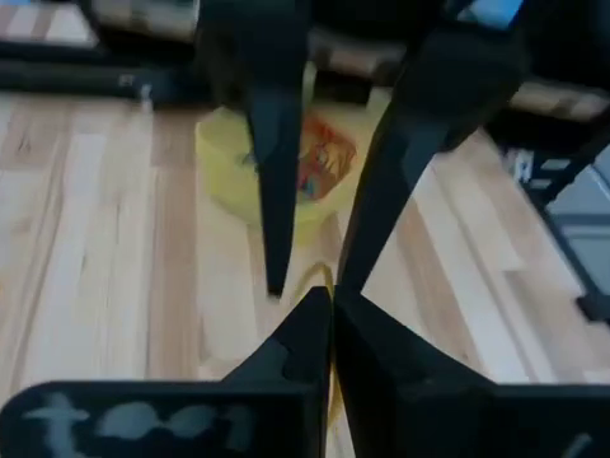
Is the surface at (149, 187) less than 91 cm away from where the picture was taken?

yes

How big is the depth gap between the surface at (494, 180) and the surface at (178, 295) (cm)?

around 16.6 cm

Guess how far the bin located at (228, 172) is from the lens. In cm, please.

around 34.0 cm

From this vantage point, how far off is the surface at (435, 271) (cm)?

around 38.0 cm

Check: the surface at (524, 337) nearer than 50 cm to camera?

yes

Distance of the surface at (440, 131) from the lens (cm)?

around 11.5 cm

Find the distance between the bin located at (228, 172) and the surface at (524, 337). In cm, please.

around 28.9 cm

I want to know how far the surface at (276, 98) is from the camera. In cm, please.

around 11.4 cm

